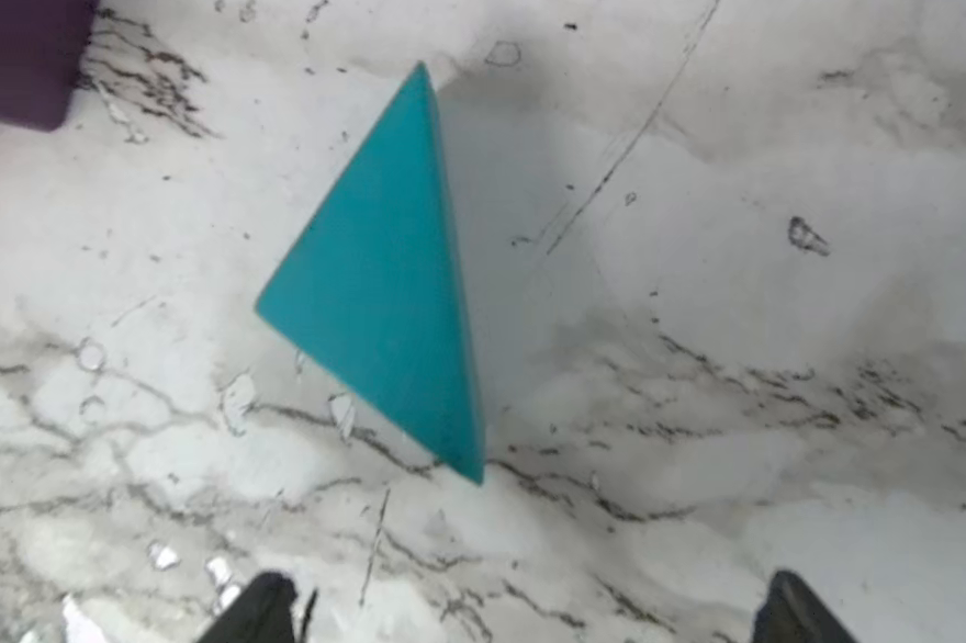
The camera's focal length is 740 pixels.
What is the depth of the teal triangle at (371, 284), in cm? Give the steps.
Physical size ≈ 2.8 cm
Endpoints: (258, 301), (459, 272)
Size in pixels = √((459 − 258)² + (301 − 272)²) = 203 px
Distance = focal length × physical size / size in pixels = 740 × 2.8 / 203 = 10.2 cm
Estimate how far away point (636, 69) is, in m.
0.136
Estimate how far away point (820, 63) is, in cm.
13.8
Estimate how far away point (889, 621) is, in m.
0.135
